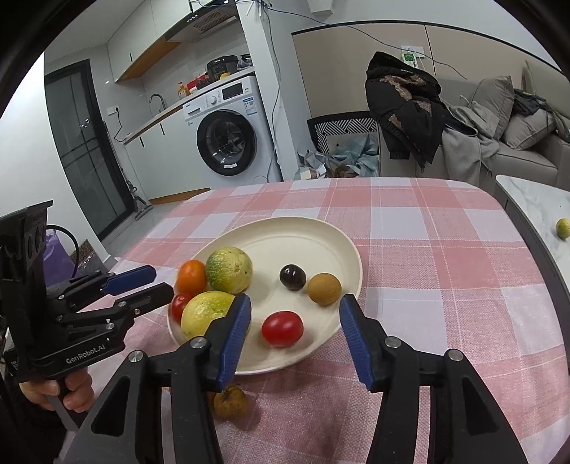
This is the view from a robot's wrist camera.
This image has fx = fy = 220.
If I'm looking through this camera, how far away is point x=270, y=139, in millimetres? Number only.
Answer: 1289
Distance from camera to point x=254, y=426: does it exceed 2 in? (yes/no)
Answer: yes
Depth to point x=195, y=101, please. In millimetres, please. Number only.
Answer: 1235
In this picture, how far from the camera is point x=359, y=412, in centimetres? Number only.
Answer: 10.1
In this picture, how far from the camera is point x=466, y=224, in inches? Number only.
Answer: 8.1
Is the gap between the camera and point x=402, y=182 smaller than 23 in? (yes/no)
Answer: yes
